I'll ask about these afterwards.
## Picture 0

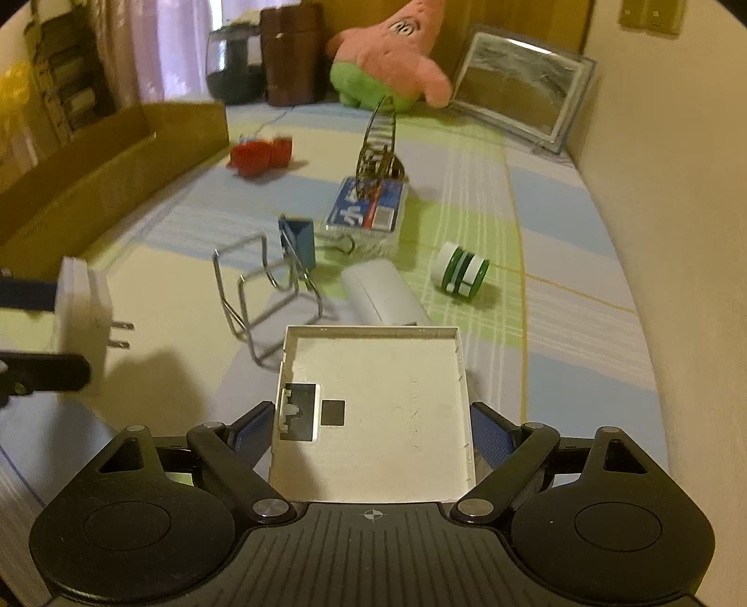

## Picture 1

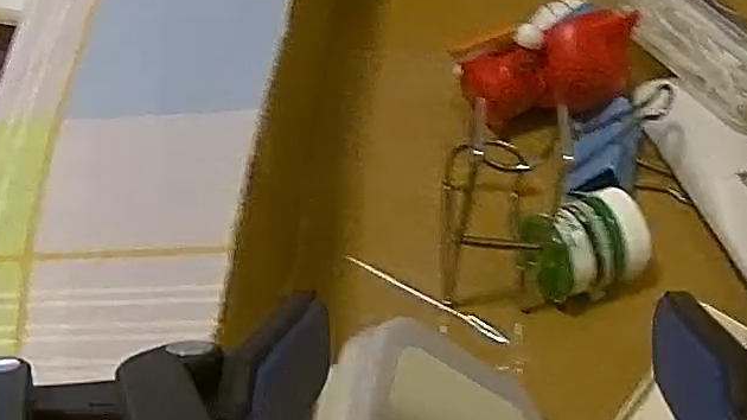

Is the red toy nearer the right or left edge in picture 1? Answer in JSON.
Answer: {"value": "right"}
